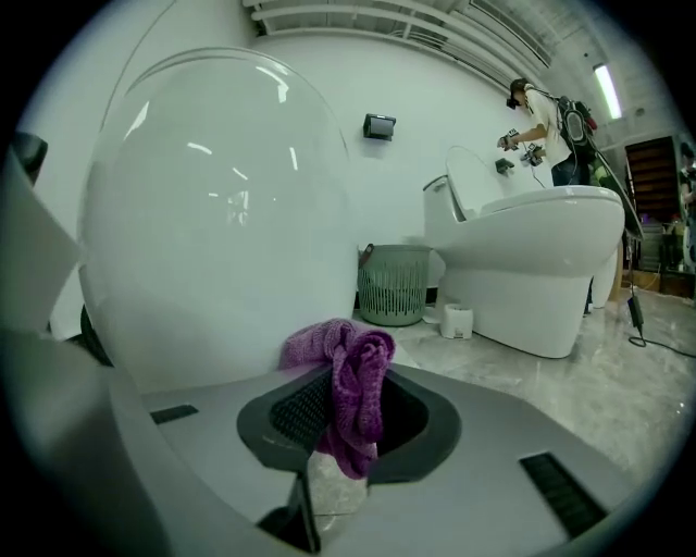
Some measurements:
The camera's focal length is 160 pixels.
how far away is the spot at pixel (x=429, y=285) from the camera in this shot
93 centimetres
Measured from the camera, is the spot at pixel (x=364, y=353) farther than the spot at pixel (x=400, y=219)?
no
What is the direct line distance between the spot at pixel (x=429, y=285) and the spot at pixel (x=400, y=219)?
42 centimetres
